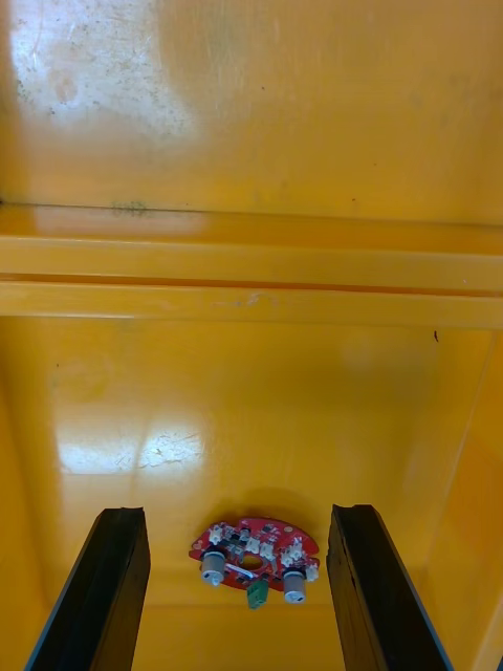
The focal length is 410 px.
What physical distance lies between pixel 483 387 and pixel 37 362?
0.920 feet

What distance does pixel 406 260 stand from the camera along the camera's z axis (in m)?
0.17

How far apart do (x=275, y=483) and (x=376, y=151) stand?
0.22 meters

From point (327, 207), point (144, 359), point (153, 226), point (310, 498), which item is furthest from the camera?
point (310, 498)

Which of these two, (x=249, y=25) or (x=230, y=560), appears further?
(x=230, y=560)

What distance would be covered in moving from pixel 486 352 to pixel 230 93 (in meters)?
0.21

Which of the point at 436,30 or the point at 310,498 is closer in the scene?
the point at 436,30

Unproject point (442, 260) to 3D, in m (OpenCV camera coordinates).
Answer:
(0.082, -0.026, 0.167)

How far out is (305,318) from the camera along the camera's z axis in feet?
0.57

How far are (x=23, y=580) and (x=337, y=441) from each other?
242 millimetres

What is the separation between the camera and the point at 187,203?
21.9 centimetres

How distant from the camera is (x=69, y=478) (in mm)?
281

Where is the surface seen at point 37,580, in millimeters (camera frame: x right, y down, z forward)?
(-153, 191, 305)

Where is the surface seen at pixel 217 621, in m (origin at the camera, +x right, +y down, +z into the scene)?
(-0.019, 0.240, 0.331)

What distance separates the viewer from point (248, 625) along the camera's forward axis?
0.33 metres

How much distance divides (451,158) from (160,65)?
15.4cm

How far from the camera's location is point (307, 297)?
0.17 m

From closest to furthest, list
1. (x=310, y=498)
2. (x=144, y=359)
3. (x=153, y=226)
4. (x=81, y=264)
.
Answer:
(x=81, y=264) < (x=153, y=226) < (x=144, y=359) < (x=310, y=498)

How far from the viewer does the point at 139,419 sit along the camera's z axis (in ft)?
0.87

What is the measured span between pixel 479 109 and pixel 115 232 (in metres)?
0.19

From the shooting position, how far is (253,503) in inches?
11.59

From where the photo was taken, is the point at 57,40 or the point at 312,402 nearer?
the point at 57,40

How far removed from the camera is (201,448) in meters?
0.28
